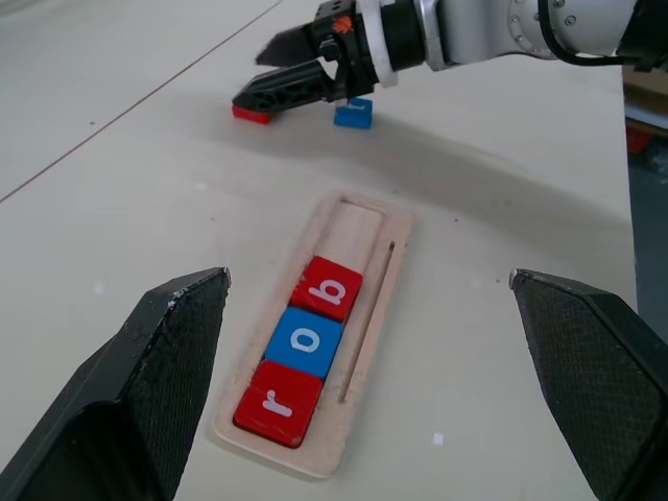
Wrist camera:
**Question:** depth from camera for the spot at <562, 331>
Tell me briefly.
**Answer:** Approximately 8.1 cm.

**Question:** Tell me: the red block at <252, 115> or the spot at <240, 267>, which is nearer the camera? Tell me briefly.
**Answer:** The spot at <240, 267>.

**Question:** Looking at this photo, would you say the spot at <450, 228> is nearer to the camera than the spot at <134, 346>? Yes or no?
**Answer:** No.

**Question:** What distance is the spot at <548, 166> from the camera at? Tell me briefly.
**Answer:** That's 32.4 cm.

